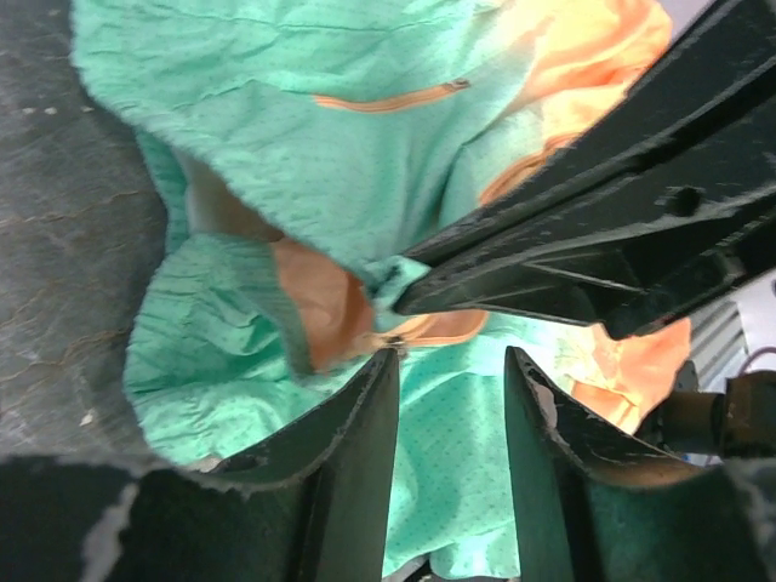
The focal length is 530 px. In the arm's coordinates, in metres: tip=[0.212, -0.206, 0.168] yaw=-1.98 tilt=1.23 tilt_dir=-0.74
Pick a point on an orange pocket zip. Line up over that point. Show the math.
Orange pocket zip: pixel (411, 100)
Where the gripper would land: (255, 377)
Gap right in the image: about 0.086 m
Gap up in the image: about 0.181 m
Image right, in the arm's axes = (cos(yaw), sin(yaw)) = (cos(-1.98), sin(-1.98)) = (-0.398, -0.917)
Image up, in the arm's axes = (-sin(yaw), cos(yaw)) = (0.917, -0.398)
Move = gap right * image right + gap up * image up = 0.086 * (-0.398, -0.917) + 0.181 * (0.917, -0.398) = (0.132, -0.151) m
Goal = tip + move = (0.212, -0.206) + (0.132, -0.151) = (0.344, -0.357) m
Length of the move = sqrt(0.132^2 + (-0.151)^2) = 0.201 m
Lined up already (within 0.02 m)? 0.201 >= 0.02, so no
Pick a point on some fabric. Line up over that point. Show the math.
Fabric: pixel (446, 79)
Where the gripper would land: (255, 377)
Gap right in the image: about 0.119 m
Gap up in the image: about 0.212 m
Image right, in the arm's axes = (cos(yaw), sin(yaw)) = (cos(-1.98), sin(-1.98)) = (-0.398, -0.917)
Image up, in the arm's axes = (-sin(yaw), cos(yaw)) = (0.917, -0.398)
Move = gap right * image right + gap up * image up = 0.119 * (-0.398, -0.917) + 0.212 * (0.917, -0.398) = (0.147, -0.193) m
Goal = tip + move = (0.212, -0.206) + (0.147, -0.193) = (0.359, -0.399) m
Length of the move = sqrt(0.147^2 + (-0.193)^2) = 0.243 m
Lined up already (within 0.02 m)? 0.243 >= 0.02, so no
